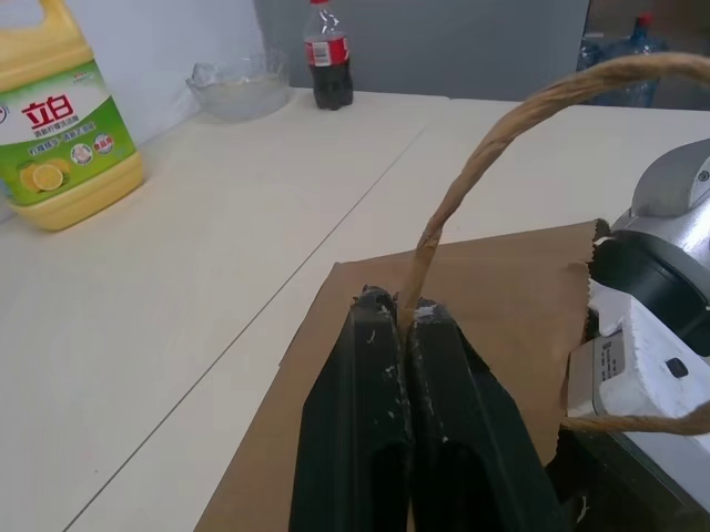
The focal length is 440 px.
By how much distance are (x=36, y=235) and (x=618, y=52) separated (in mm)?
1559

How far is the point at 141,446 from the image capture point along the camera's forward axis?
0.267m

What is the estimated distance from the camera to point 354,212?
0.430 meters

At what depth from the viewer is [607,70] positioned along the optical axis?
0.064 m

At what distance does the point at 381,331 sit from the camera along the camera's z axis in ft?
0.238

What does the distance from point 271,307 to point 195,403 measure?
9.1 cm

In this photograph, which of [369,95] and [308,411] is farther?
[369,95]

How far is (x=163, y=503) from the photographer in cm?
23.8

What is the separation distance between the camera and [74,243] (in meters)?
0.465

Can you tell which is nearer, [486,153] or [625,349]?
[486,153]

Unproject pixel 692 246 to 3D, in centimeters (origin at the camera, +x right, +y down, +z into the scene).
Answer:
(12.7, -0.8, 16.3)

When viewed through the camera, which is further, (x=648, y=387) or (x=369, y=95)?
(x=369, y=95)

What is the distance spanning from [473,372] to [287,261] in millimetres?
328

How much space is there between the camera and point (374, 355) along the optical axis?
0.068 m

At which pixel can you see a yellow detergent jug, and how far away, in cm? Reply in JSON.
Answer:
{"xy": [62, 133], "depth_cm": 44.1}

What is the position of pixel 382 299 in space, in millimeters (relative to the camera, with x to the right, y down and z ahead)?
(5, 6, 82)

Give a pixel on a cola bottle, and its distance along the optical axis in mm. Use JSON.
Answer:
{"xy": [327, 69], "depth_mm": 608}

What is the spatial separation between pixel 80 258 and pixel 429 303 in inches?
18.30

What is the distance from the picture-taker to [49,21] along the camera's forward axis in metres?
0.427
